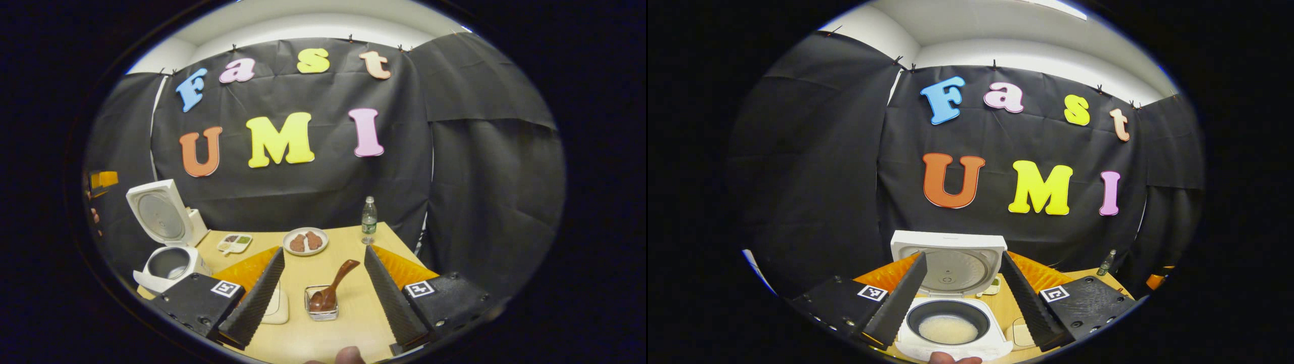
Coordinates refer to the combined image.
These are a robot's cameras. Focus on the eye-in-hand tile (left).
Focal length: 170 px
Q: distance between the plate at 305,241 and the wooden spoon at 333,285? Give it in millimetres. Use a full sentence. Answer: Measured in 3D, the distance from the plate at 305,241 to the wooden spoon at 333,285 is 380 mm.
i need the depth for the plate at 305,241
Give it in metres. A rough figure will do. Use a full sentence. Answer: The plate at 305,241 lies at roughly 0.67 m from the camera.
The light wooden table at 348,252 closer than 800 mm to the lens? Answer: Yep
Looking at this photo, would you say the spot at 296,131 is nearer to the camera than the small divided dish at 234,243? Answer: Nope
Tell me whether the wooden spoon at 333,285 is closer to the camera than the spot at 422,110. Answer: Yep
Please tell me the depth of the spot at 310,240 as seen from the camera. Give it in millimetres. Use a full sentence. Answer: The spot at 310,240 lies at roughly 670 mm from the camera.
